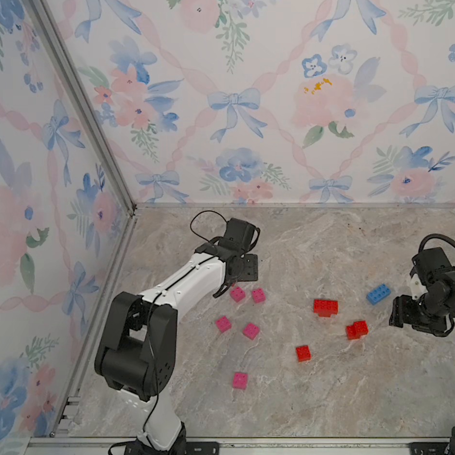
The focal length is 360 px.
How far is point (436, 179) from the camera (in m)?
1.190
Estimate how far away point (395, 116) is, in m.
1.013
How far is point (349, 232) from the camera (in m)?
1.165
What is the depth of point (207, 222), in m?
1.189
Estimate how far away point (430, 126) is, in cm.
103.7
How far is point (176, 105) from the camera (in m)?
0.988
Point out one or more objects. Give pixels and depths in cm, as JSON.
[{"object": "red 2x4 lego brick", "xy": [322, 308], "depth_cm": 95.1}, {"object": "blue 2x4 lego brick", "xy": [378, 294], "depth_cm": 99.3}]
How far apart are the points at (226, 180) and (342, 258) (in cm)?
45.7
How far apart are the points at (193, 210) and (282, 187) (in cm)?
31.2
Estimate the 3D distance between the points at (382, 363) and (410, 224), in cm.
49.8
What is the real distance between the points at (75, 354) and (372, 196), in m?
1.016
